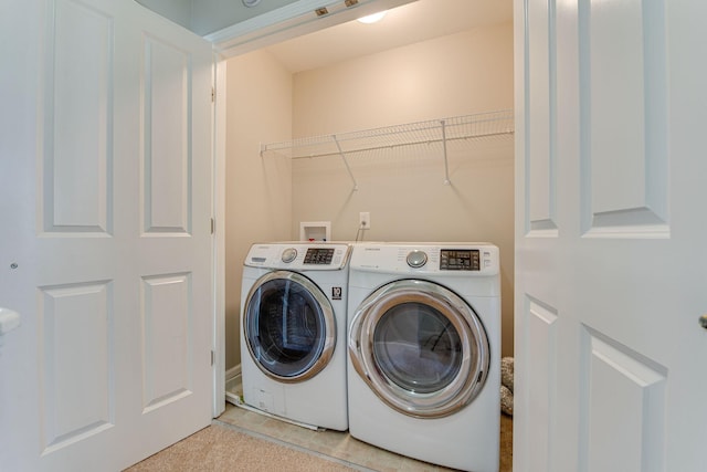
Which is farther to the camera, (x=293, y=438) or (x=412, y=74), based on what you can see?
(x=412, y=74)

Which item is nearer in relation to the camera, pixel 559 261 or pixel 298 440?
pixel 559 261

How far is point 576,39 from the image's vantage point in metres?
0.59

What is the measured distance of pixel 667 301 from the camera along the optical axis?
0.37 m

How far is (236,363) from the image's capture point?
192cm

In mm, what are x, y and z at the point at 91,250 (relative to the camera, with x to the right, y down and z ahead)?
(-994, 54, 1097)

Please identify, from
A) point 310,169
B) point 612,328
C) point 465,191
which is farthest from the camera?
point 310,169

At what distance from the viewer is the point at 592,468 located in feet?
1.74

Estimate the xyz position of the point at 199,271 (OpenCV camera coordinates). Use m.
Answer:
(-0.78, 0.18, 1.46)

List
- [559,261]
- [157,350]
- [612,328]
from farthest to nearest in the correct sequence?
1. [157,350]
2. [559,261]
3. [612,328]

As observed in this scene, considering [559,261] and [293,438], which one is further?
[293,438]

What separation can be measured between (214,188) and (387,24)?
1.52 metres

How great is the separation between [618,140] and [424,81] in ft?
6.08

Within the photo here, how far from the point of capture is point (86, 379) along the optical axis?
109 centimetres

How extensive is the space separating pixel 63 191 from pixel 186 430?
1.17m

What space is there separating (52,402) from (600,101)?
1780 mm

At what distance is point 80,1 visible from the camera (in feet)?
3.51

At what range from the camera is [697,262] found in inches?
13.2

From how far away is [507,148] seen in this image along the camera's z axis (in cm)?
185

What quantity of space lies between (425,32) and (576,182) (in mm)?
1887

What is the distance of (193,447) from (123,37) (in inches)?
70.6

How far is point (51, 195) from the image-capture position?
101cm

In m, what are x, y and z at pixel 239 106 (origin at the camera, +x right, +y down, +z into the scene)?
(-0.77, -0.87, 1.95)
